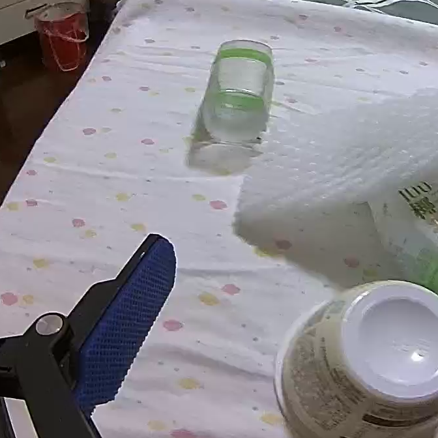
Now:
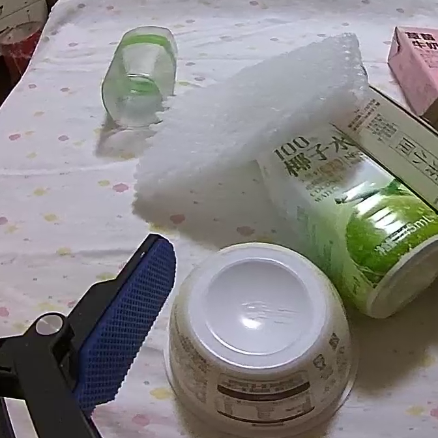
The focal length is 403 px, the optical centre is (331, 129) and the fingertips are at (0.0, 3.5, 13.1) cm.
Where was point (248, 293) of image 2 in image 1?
[395, 328]
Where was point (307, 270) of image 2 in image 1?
out of view
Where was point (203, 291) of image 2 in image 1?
[356, 324]
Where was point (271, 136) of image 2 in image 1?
[404, 179]
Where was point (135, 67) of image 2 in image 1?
[236, 82]
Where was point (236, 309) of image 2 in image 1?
[384, 342]
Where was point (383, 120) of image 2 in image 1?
out of view
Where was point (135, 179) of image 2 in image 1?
[239, 199]
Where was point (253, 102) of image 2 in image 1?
[378, 141]
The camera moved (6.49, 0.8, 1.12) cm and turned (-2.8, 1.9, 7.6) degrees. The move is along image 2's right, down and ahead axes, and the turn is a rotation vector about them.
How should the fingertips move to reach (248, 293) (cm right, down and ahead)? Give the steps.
In image 1: (395, 328)
Lens distortion: too large to triangulate
Depth ≈ 14.6 cm
Right of the camera ≈ -3.3 cm
Down from the camera ≈ 6.4 cm
From the fingertips = (right, down, depth) - fingertips = (-3.3, 6.4, 14.6) - (0.0, 3.5, 13.1) = (-3.3, 2.9, 1.5) cm
Between the fingers? no
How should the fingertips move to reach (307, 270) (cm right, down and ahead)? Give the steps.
In image 1: out of view, so can't triangulate
Depth ≈ 15.8 cm
Right of the camera ≈ -1.0 cm
Down from the camera ≈ 5.8 cm
From the fingertips = (right, down, depth) - fingertips = (-1.0, 5.8, 15.8) - (0.0, 3.5, 13.1) = (-1.0, 2.3, 2.7) cm
Between the fingers? no
